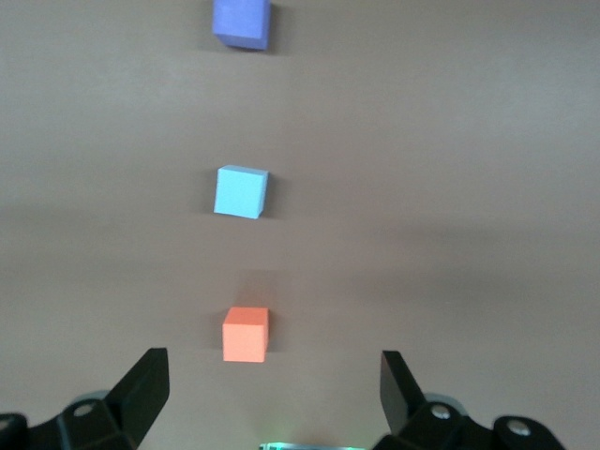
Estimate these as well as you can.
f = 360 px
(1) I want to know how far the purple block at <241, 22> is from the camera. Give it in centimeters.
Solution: ~43.9cm
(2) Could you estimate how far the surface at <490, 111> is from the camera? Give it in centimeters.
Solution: ~51.7cm
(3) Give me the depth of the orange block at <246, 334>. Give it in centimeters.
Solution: ~54.3cm
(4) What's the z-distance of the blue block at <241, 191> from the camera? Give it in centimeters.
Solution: ~48.7cm
